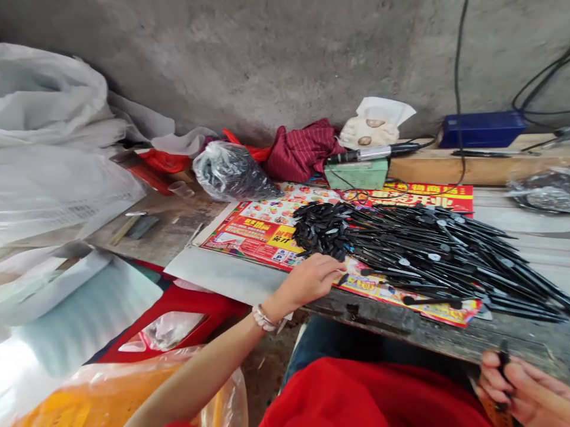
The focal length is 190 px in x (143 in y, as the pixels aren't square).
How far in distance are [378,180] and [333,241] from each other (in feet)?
0.84

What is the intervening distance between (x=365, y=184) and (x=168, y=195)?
0.71 meters

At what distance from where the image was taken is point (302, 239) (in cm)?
44.6

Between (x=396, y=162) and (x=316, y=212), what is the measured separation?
275mm

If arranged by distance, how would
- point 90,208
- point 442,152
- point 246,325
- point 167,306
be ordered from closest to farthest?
point 246,325 → point 442,152 → point 167,306 → point 90,208

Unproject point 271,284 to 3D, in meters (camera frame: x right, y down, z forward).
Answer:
(-0.027, 0.192, 0.390)

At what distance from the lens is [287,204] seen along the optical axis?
0.56 metres

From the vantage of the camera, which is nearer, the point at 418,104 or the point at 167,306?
the point at 418,104

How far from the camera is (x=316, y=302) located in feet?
1.08

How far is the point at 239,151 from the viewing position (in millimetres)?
512

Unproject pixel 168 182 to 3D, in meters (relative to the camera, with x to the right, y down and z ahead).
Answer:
(-0.442, -0.160, 0.760)

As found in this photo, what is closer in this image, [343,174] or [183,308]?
[343,174]

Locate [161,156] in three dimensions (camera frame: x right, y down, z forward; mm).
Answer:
(-435, -271, 708)

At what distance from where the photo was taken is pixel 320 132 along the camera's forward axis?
0.47 m

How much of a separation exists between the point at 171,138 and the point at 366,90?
68.2cm

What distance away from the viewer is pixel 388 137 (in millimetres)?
463

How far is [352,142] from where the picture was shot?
50.5 cm

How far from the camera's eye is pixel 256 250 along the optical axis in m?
0.47

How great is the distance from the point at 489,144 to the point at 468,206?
196 mm

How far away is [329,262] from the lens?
1.071 ft

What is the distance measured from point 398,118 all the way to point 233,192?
50.3 centimetres

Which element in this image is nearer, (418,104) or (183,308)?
(418,104)

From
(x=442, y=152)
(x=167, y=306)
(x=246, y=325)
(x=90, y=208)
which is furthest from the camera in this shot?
(x=90, y=208)
